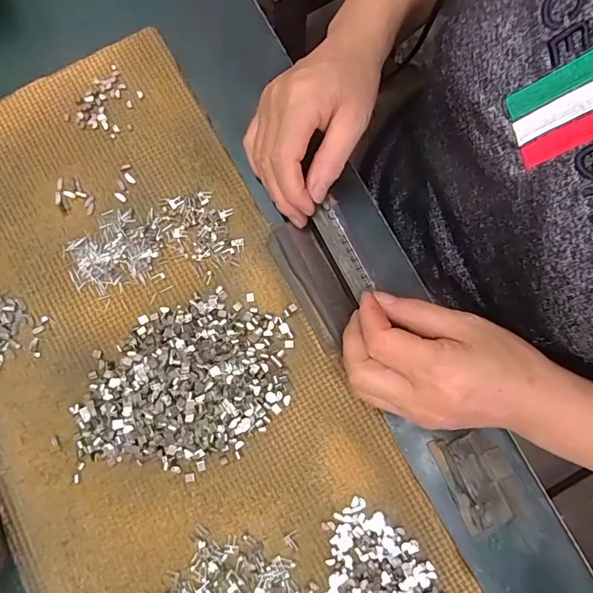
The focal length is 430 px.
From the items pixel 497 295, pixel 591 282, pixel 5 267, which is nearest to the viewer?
pixel 591 282

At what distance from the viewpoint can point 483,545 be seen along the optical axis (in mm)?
297

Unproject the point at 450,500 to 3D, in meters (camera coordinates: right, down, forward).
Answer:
(0.108, 0.143, 0.302)

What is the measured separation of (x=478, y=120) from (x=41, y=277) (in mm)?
320

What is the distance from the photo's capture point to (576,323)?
232 mm

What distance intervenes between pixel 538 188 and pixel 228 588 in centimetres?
31.3

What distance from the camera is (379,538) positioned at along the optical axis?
28.9cm

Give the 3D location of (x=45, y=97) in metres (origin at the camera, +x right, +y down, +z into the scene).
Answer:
(-0.202, -0.161, 0.348)

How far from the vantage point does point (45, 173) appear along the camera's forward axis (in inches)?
13.31

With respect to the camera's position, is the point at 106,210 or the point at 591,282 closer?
the point at 591,282

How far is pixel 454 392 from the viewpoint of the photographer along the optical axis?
0.771ft

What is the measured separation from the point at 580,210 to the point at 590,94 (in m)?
0.05

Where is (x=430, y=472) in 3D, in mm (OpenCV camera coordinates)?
(94, 124, 304)

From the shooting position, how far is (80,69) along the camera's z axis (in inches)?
13.75

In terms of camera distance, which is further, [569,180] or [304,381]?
[304,381]

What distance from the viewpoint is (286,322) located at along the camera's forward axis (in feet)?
1.03

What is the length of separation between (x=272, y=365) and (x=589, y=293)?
196 millimetres

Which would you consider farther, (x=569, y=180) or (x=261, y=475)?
(x=261, y=475)

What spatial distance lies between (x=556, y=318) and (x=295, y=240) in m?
0.18

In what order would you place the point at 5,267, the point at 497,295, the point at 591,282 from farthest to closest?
the point at 5,267, the point at 497,295, the point at 591,282

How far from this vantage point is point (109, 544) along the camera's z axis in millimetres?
295

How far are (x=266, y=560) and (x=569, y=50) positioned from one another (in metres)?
0.34

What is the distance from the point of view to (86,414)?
0.30 meters
